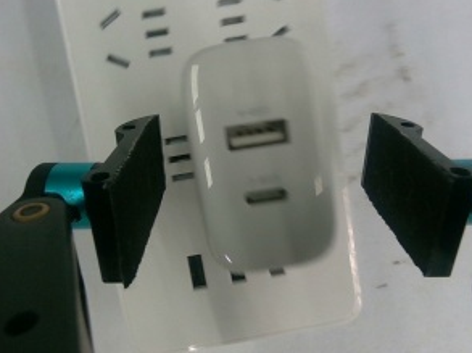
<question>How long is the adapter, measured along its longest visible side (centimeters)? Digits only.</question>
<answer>7.4</answer>
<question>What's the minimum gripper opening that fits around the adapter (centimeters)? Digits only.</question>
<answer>3.9</answer>
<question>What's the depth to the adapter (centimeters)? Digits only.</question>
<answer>10.9</answer>
